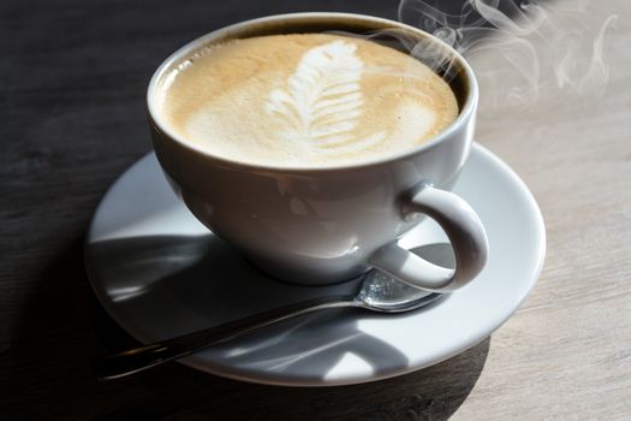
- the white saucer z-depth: 12.8 inches
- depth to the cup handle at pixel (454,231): 12.6 inches
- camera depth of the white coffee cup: 12.7 inches
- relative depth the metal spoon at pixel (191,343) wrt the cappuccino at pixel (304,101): -2.0 inches
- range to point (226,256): 14.7 inches
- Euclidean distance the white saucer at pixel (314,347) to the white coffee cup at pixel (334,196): 1.8 inches
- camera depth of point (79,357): 13.5 inches
